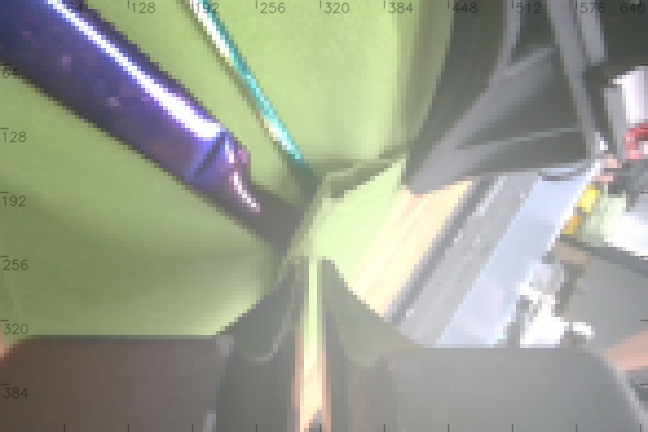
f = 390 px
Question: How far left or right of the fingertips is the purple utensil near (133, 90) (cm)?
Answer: The left/right gap between the gripper fingers and the purple utensil near (133, 90) measures 4.1 centimeters left.

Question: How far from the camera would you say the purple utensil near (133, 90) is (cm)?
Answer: The z-distance from the camera to the purple utensil near (133, 90) is 8.9 centimeters.

